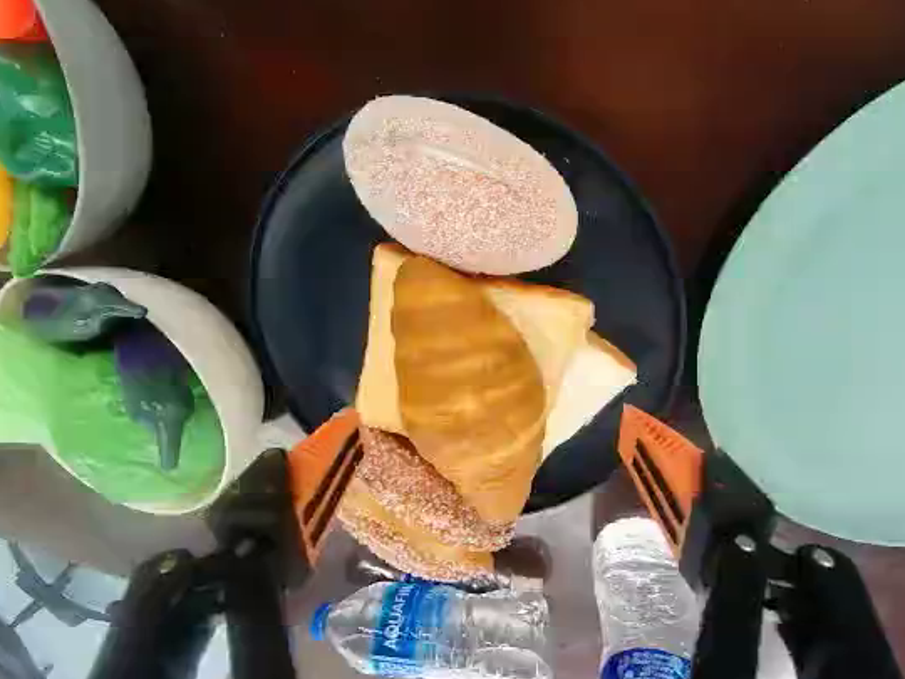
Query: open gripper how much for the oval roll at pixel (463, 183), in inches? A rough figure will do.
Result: 2 in
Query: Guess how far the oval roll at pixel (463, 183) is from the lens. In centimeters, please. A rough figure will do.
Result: 16 cm
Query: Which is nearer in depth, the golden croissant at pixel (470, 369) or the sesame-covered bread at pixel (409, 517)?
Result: the golden croissant
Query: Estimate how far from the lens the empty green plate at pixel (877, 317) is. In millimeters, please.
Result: 195 mm
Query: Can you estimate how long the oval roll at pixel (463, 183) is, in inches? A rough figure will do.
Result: 4 in
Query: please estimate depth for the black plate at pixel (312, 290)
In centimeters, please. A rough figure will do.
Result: 24 cm
